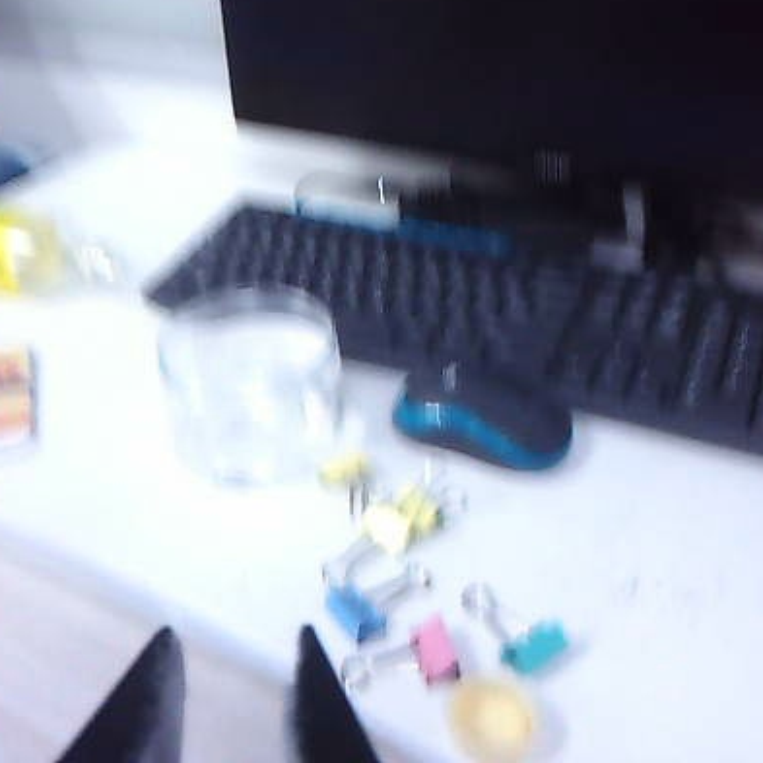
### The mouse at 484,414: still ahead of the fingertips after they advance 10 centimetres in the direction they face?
yep

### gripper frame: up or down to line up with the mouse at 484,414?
down

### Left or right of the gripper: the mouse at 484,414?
right

